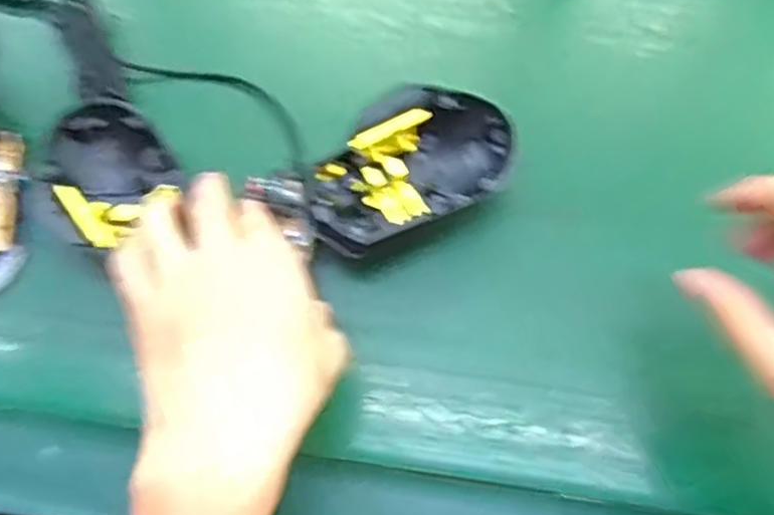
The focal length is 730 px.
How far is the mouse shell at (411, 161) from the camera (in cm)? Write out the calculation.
Edges: (310, 211), (507, 116)
Real size: about 12.1 cm
Size in the image = sqrt((507 - 310)^2 + (211 - 116)^2) = 219 px
Depth = focal length * real size / size in the image = 730 * 12.1 / 219 = 40.3 cm
